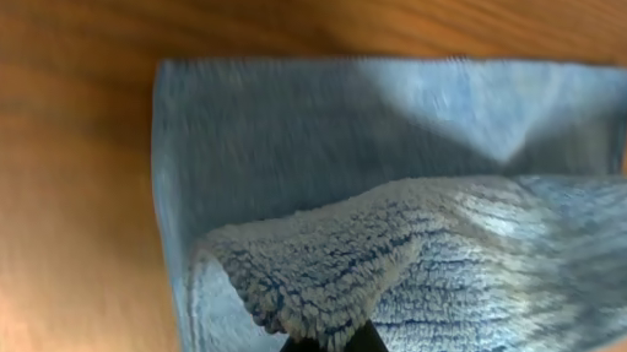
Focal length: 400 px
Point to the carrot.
I can't tell, because I don't see any carrot.
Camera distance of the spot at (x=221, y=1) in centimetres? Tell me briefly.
Estimated at 14.4 centimeters.
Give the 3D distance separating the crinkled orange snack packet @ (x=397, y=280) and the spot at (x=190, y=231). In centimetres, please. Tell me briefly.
I can't tell, because I don't see any crinkled orange snack packet.
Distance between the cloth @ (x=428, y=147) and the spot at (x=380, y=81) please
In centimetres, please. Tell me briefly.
My estimate is 4.2 centimeters.
